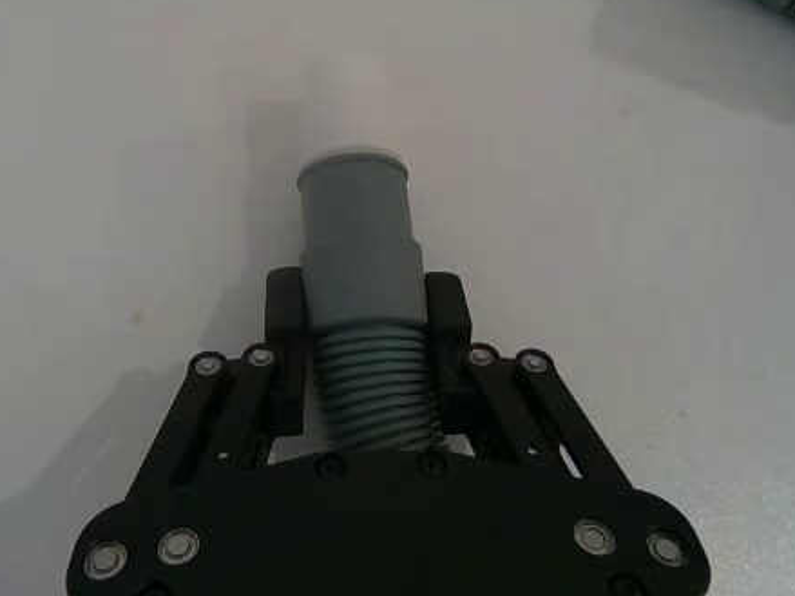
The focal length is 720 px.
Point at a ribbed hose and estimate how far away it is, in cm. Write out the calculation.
Location: (375, 394)
Edge pixels: (322, 400), (428, 381)
Size in the image = sqrt((428 - 322)^2 + (400 - 381)^2) = 108 px
True size: about 2.1 cm
Distance from the camera = focal length * true size / size in the image = 720 * 2.1 / 108 = 14.0 cm
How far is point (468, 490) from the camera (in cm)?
9.8
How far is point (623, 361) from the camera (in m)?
0.164
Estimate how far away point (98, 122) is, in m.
0.176
